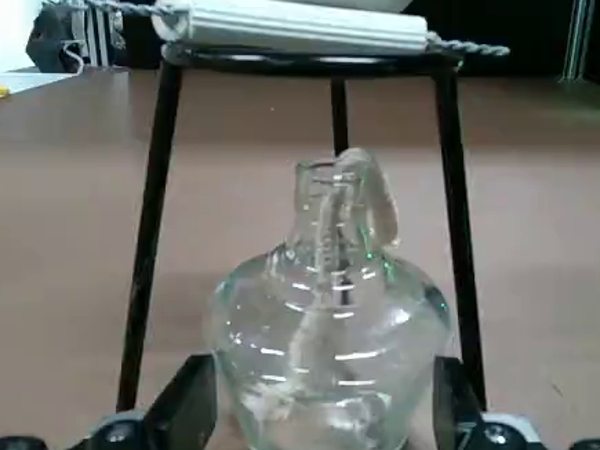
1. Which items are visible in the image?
The image shows a clear glass vessel with a pale wick, a black metal stand, a white tube with twisted wire, part of a white object above it, a brown surface and two dark gripper fingers.
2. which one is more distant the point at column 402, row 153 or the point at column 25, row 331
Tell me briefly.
The farther one is the point at column 402, row 153.
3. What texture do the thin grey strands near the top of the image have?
Twisted and rope-like
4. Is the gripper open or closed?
The gripper is open, with its two fingers held apart.
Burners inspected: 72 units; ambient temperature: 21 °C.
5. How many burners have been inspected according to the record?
According to the record, 72 units have been inspected.
